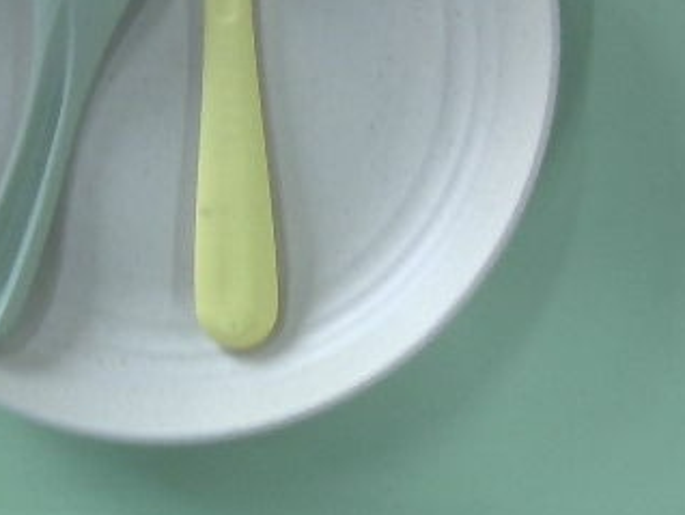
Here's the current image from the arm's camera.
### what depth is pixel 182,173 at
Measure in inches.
11 in.

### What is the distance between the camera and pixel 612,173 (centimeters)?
27 cm.

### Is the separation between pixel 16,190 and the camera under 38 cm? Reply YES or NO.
YES.

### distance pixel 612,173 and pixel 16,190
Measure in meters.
0.16 m.

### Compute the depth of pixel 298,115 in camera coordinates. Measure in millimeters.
274 mm.

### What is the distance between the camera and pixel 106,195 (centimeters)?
28 cm.

